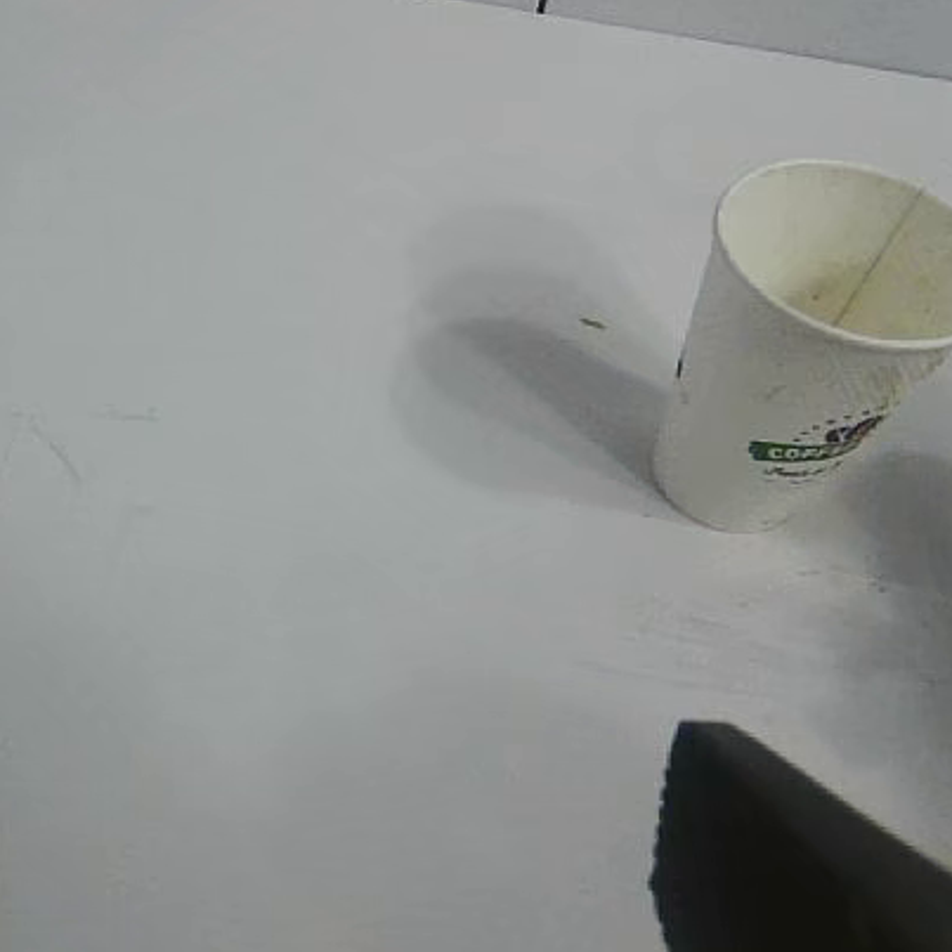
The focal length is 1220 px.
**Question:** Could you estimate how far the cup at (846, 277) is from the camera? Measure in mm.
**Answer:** roughly 427 millimetres

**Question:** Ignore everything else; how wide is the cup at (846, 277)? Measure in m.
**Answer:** roughly 0.076 metres

